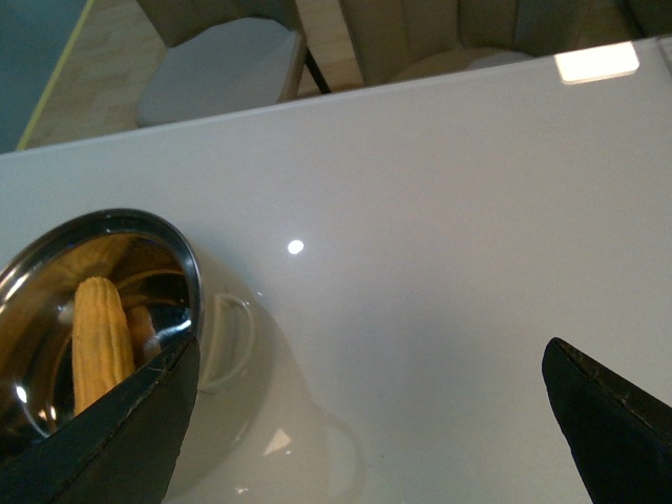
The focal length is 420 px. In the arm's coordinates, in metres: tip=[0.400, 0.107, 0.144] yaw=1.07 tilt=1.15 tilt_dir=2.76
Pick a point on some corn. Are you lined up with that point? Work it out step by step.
Corn: at (100, 345)
Where the gripper would land if it went straight down: (436, 491)
Gap right in the image ≈ -0.271 m
Gap up in the image ≈ 0.103 m
Image right, in the arm's axes = (cos(yaw), sin(yaw)) = (cos(1.07), sin(1.07)) = (0.480, 0.877)
Image up, in the arm's axes = (-sin(yaw), cos(yaw)) = (-0.877, 0.480)
Move = gap right × image right + gap up × image up = -0.271 × (0.480, 0.877) + 0.103 × (-0.877, 0.480) = (-0.220, -0.188) m
Target = tip + move = (0.400, 0.107) + (-0.220, -0.188) = (0.180, -0.081) m
Length of the move = √((-0.220)² + (-0.188)²) = 0.289 m
Lined up (within 0.02 m)? 0.289 ≥ 0.02, so no
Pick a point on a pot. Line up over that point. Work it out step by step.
Pot: at (191, 275)
Where the gripper would land if it went straight down: (436, 491)
Gap right in the image ≈ -0.161 m
Gap up in the image ≈ 0.131 m
Image right, in the arm's axes = (cos(yaw), sin(yaw)) = (cos(1.07), sin(1.07)) = (0.480, 0.877)
Image up, in the arm's axes = (-sin(yaw), cos(yaw)) = (-0.877, 0.480)
Move = gap right × image right + gap up × image up = -0.161 × (0.480, 0.877) + 0.131 × (-0.877, 0.480) = (-0.192, -0.078) m
Target = tip + move = (0.400, 0.107) + (-0.192, -0.078) = (0.208, 0.029) m
Length of the move = √((-0.192)² + (-0.078)²) = 0.207 m
Already lined up (within 0.02 m)? 0.207 ≥ 0.02, so no
